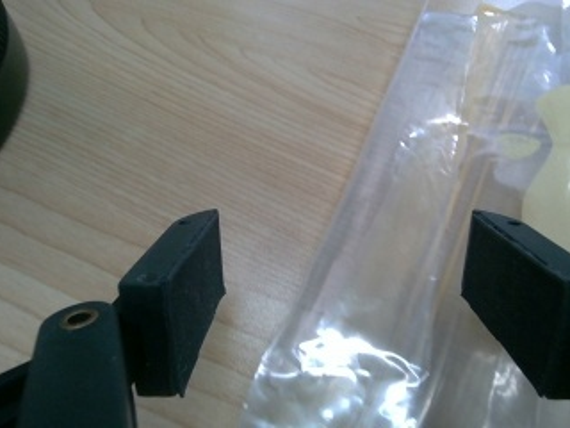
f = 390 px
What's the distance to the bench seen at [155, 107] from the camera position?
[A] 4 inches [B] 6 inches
[B] 6 inches
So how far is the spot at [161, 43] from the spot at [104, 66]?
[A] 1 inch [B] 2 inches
[A] 1 inch
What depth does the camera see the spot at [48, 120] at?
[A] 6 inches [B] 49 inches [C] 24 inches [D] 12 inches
[A] 6 inches
